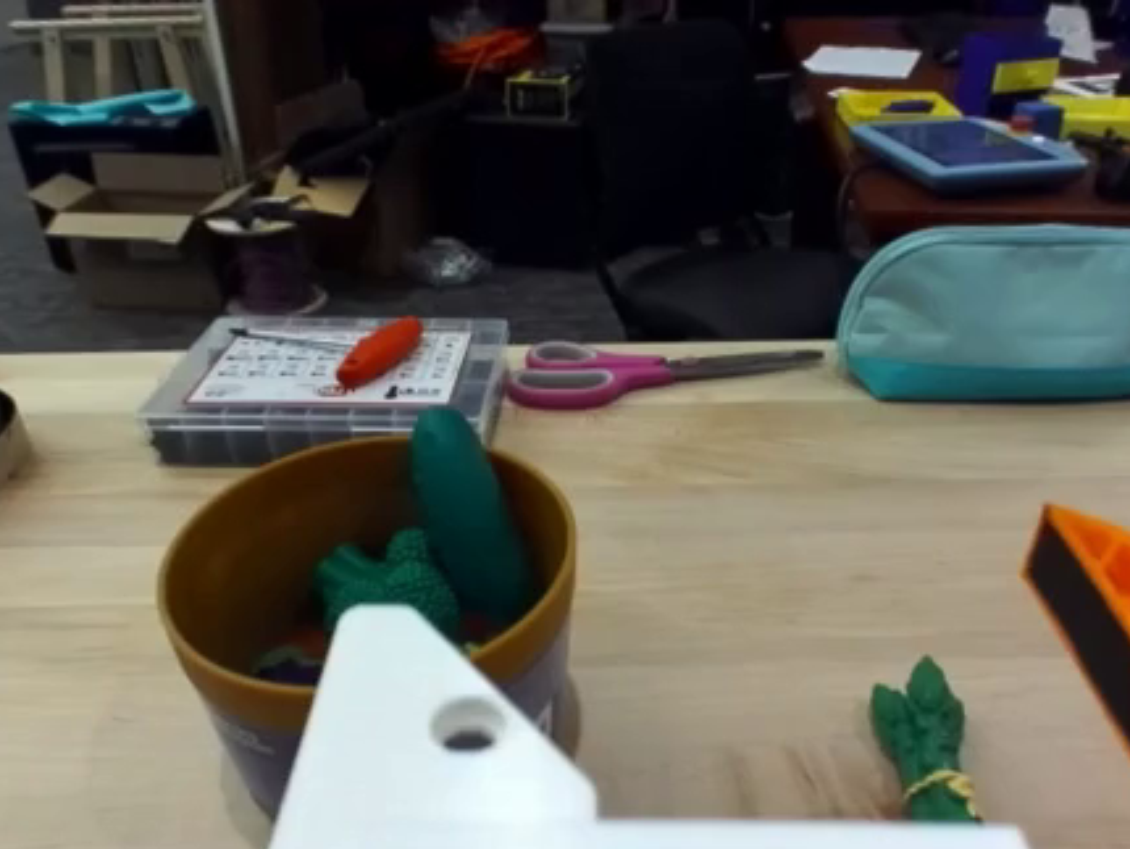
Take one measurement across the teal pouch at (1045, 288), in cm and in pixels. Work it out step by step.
True span ≈ 10.4 cm
Endpoints: (1045, 227), (1045, 400)
Span in pixels = 400 - 227 = 173 px
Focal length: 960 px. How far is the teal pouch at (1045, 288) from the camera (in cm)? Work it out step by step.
Distance from the camera = focal length * true span / span in pixels = 960 * 10.4 / 173 = 57.7 cm
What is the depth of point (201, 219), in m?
2.828
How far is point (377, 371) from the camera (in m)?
0.553
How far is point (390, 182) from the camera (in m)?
2.971
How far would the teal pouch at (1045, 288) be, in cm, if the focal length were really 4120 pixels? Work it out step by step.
Distance from the camera = focal length * true span / span in pixels = 4120 * 10.4 / 173 = 247.7 cm
